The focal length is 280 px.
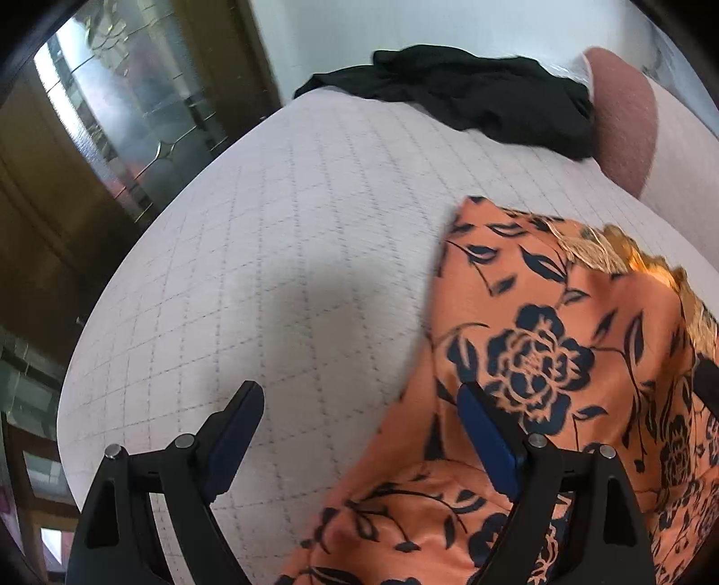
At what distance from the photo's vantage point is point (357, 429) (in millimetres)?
139

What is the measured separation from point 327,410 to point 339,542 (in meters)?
0.074

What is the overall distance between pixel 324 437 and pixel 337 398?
0.075ft

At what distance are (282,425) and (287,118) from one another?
435 mm

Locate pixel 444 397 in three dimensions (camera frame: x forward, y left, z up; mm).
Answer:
(119, -40, -41)

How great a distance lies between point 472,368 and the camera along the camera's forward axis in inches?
4.87

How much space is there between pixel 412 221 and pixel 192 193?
0.295 m

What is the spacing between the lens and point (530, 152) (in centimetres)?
24.1

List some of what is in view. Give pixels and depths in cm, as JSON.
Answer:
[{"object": "black garment", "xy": [472, 95], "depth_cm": 23.5}, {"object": "quilted bed", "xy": [270, 270], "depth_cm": 20.2}, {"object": "orange floral garment", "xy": [562, 360], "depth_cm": 11.8}]

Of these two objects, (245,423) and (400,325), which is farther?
(400,325)

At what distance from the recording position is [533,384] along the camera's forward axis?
115 mm

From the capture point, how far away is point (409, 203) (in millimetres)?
219

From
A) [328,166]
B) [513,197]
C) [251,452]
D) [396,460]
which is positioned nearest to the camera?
[396,460]

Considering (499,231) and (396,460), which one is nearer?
(396,460)

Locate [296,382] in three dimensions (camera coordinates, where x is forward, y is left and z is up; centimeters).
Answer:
(15.6, 3.6, -4.3)

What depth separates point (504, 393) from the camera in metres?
0.115

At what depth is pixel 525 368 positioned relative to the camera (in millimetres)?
119

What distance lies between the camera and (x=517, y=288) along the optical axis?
0.461 feet
